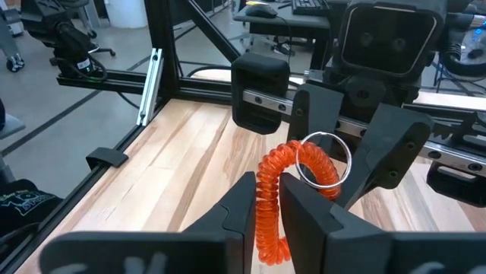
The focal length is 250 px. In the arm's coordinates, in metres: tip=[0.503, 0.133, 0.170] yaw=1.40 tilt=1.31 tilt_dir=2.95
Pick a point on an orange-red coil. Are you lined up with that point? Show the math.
Orange-red coil: pixel (272, 246)
Going straight down, the gripper lands at: (268, 180)
Offset right in the picture ≈ 0.003 m
Offset up in the picture ≈ -0.019 m
Picture right, in the arm's axes = (cos(yaw), sin(yaw)) = (cos(1.40), sin(1.40)) = (0.170, 0.985)
Picture up, in the arm's axes = (-sin(yaw), cos(yaw)) = (-0.985, 0.170)
Move = offset right × picture right + offset up × picture up = 0.003 × (0.170, 0.985) + (-0.019) × (-0.985, 0.170) = (0.019, 0.000) m
New position = tip + move = (0.503, 0.133) + (0.019, 0.000) = (0.522, 0.133) m
Length of the move = √(0.019² + 0.000²) = 0.019 m
Lined up (within 0.02 m)? 0.019 < 0.02, so yes
